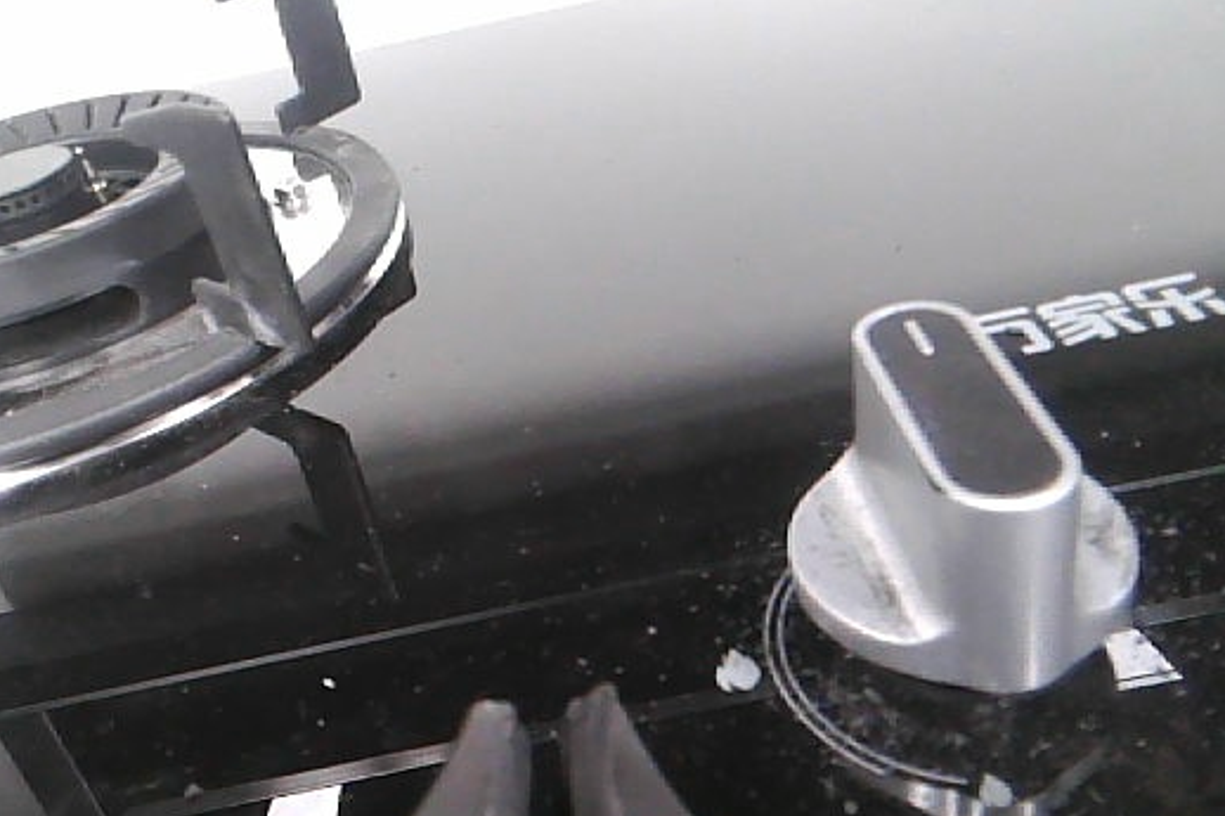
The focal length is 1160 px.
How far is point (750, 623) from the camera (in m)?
0.17
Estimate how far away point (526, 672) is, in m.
0.17
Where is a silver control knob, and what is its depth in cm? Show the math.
Location: (961, 557)
Edges: (856, 420), (1056, 681)
Span in pixels = √((1056 - 856)² + (681 - 420)²) = 329 px
True span ≈ 4.0 cm
Depth = focal length × true span / span in pixels = 1160 × 4.0 / 329 = 14.1 cm
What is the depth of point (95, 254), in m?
0.26
